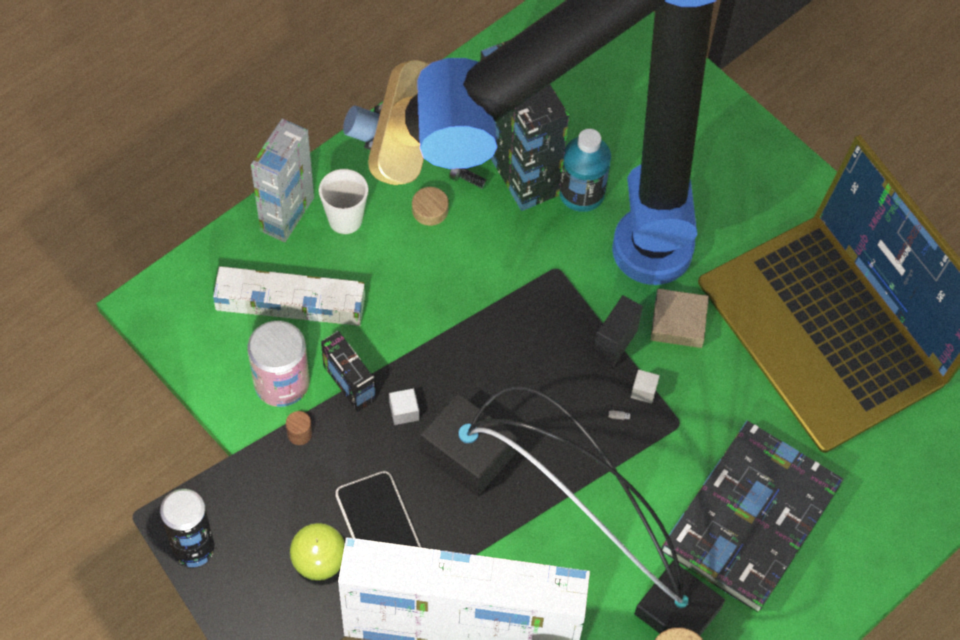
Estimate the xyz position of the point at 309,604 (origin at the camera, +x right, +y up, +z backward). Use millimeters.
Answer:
(-213, -356, -2344)

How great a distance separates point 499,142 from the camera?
2595mm

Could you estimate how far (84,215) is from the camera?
3.319 meters

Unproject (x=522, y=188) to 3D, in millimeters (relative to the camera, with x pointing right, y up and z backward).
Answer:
(59, 181, -2580)

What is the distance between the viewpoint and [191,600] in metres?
2.342

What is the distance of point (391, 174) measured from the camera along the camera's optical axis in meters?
2.197

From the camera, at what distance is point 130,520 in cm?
304.9

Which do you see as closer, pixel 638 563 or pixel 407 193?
pixel 638 563

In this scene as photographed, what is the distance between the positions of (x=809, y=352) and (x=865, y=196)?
0.727 ft

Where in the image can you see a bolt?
(468, 177)

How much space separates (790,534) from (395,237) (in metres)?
0.679

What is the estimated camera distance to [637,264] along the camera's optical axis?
2.553 metres

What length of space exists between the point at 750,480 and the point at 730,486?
0.091ft

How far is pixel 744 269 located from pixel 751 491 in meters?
0.336

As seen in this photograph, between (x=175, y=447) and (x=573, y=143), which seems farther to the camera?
(x=175, y=447)

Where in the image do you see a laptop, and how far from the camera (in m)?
[848,305], 2.558 m

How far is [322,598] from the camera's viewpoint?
234.8 centimetres

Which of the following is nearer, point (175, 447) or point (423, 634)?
point (423, 634)

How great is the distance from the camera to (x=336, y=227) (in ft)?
8.493
